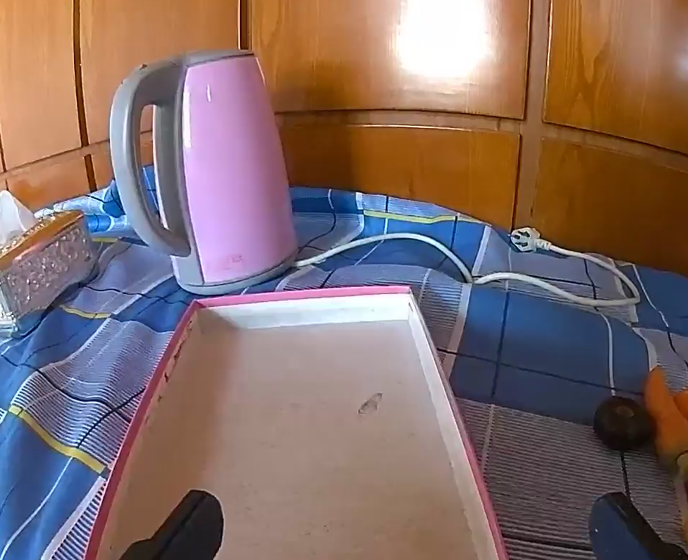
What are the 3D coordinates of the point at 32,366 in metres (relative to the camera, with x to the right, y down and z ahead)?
(-0.304, 0.065, 0.343)

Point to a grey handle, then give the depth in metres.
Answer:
[125,153], 0.335 metres

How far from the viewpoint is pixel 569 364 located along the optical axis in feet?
1.029

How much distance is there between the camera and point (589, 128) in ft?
1.504

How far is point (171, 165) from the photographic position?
386 mm

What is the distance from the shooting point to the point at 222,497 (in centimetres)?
21.4

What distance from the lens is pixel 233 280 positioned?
17.31 inches

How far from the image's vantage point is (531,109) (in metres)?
0.485

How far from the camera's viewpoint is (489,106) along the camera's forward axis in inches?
19.61

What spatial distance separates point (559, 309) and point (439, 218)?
22.8 cm

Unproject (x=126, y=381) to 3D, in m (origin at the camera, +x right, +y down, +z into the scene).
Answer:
(-0.178, 0.073, 0.319)

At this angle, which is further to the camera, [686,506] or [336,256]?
[336,256]

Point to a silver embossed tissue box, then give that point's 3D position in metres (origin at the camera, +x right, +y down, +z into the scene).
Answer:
(29, 273), at (-0.381, -0.028, 0.435)

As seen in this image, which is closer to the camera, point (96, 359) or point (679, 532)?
point (679, 532)

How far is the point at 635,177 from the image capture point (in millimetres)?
458

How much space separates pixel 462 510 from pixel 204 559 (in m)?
0.158

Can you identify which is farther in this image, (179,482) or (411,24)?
(411,24)

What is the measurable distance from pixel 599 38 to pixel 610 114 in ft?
0.325

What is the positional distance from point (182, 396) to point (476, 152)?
0.438 m

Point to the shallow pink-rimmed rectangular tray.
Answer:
(309, 474)
